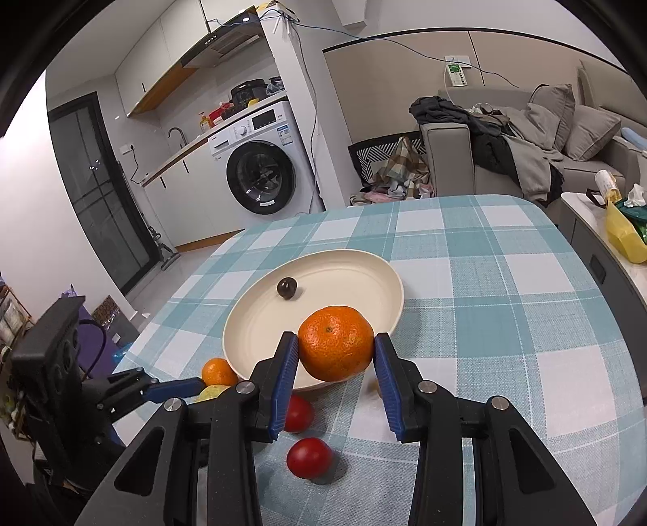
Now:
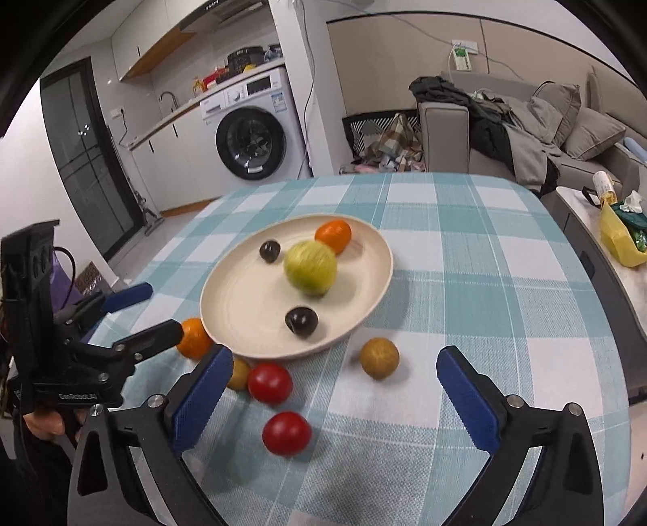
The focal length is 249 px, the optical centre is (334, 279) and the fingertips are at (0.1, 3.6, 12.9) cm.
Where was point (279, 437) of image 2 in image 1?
[302, 462]
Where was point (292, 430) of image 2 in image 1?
[314, 455]
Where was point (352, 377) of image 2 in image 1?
[369, 404]
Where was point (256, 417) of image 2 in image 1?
[280, 444]
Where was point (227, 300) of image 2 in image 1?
[247, 335]
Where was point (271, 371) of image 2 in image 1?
[293, 402]
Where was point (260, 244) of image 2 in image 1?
[277, 282]
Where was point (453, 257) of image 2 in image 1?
[461, 282]
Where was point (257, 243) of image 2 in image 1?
[274, 281]
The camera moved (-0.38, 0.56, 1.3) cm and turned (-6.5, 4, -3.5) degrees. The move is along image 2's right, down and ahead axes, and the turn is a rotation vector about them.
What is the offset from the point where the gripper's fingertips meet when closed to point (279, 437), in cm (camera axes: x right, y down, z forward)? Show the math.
Same point in image 1: (302, 462)
Lens distortion: too large to triangulate
Estimated depth ≈ 12.3 cm
Right of the camera ≈ -3.2 cm
Down from the camera ≈ 9.3 cm
Offset = (right, down, depth) − fingertips = (-3.2, 9.3, 12.3) − (0.1, 3.6, 12.9) = (-3.3, 5.7, -0.6) cm
If I closed now, would that point be between the fingertips? no
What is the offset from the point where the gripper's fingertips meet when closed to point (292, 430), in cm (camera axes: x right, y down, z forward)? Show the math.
Same point in image 1: (314, 455)
Lens distortion: too large to triangulate
Estimated depth ≈ 12.5 cm
Right of the camera ≈ -2.5 cm
Down from the camera ≈ 8.9 cm
Offset = (right, down, depth) − fingertips = (-2.5, 8.9, 12.5) − (0.1, 3.6, 12.9) = (-2.6, 5.3, -0.4) cm
If I closed now, would that point be between the fingertips? no
